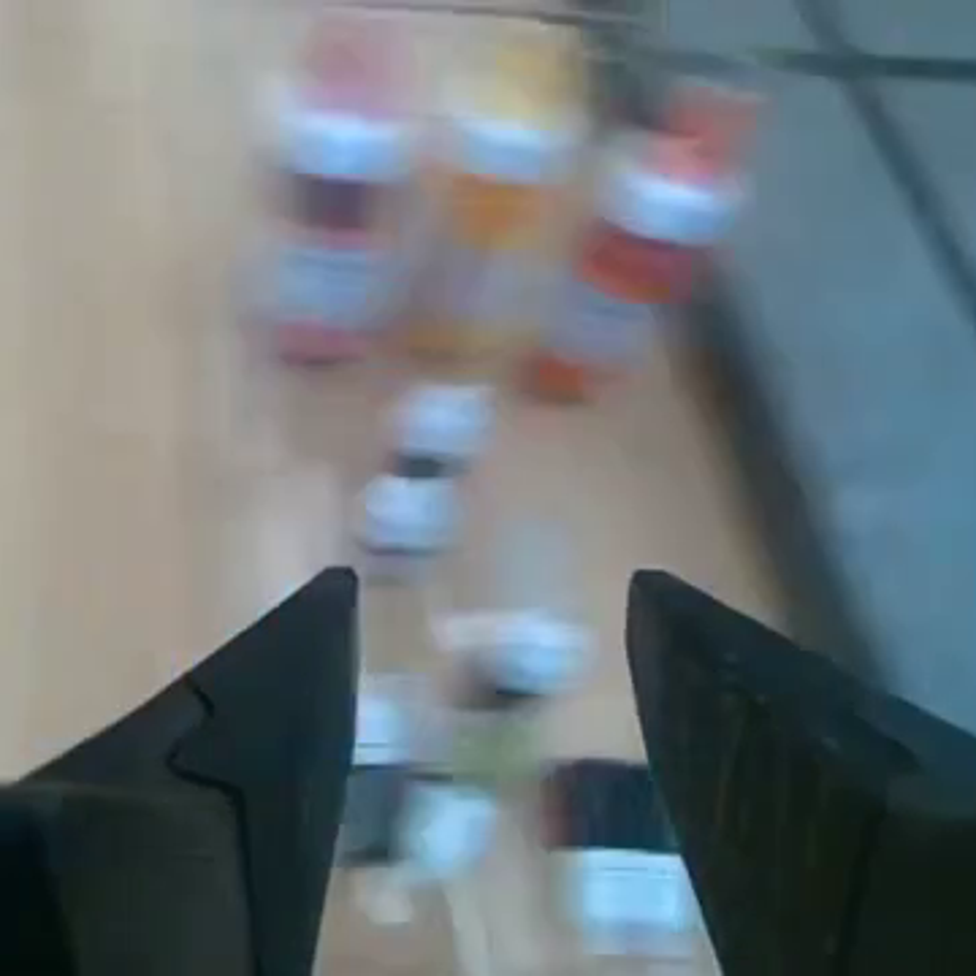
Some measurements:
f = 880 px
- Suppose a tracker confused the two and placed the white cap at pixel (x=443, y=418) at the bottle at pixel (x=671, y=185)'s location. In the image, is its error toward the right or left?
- Right
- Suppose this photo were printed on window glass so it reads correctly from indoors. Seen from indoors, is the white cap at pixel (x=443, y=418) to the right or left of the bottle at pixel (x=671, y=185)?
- Left
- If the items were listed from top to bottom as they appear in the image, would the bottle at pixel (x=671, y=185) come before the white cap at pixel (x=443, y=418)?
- Yes
